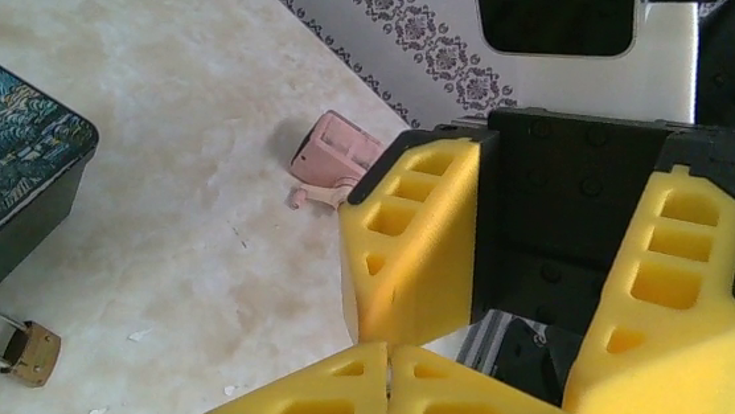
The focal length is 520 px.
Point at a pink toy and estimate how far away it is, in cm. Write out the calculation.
Location: (329, 156)
Opposite edges: (301, 206), (357, 125)
Span in pixels = √((357 - 301)² + (206 - 125)²) = 98 px
Actual span ≈ 9.7 cm
Depth = focal length · actual span / span in pixels = 520 · 9.7 / 98 = 51.5 cm
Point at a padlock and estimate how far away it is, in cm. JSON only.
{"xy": [32, 349], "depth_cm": 28.9}
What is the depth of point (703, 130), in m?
0.137
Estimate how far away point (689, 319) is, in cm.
8.8
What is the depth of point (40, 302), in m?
0.326
